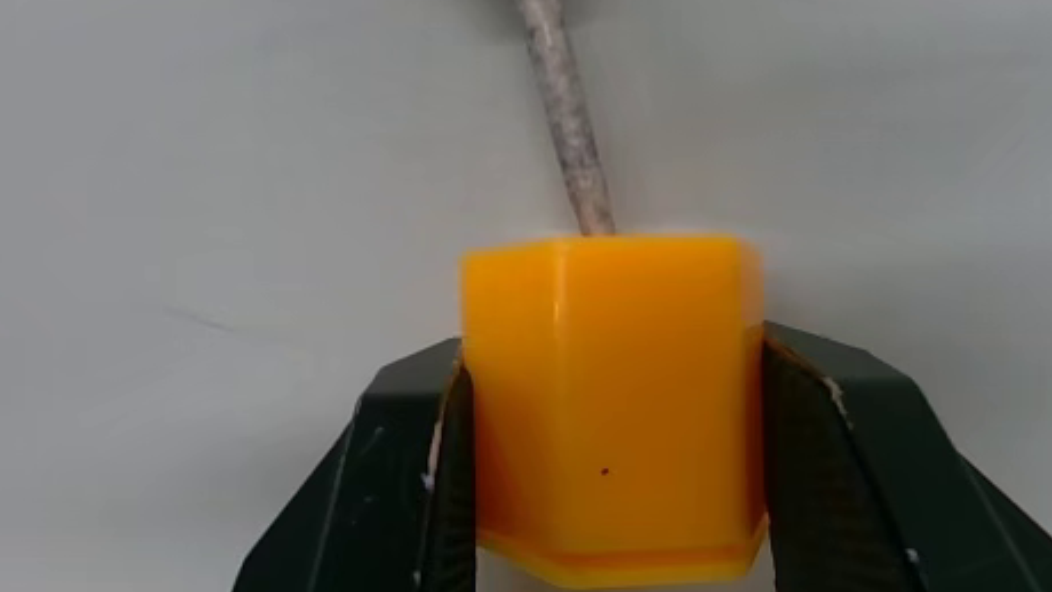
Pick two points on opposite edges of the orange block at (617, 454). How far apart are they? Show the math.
Physical size ≈ 3.1 cm
Edges: (609, 239), (623, 584)
Size in pixels = √((623 - 609)² + (584 - 239)²) = 345 px
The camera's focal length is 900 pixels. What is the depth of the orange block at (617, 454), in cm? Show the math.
Distance = focal length × physical size / size in pixels = 900 × 3.1 / 345 = 8.1 cm
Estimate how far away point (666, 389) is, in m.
0.08
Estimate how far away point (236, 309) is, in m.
0.11
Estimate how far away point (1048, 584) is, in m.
0.06
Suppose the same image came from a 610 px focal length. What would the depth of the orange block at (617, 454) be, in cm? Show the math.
Distance = focal length × physical size / size in pixels = 610 × 3.1 / 345 = 5.5 cm
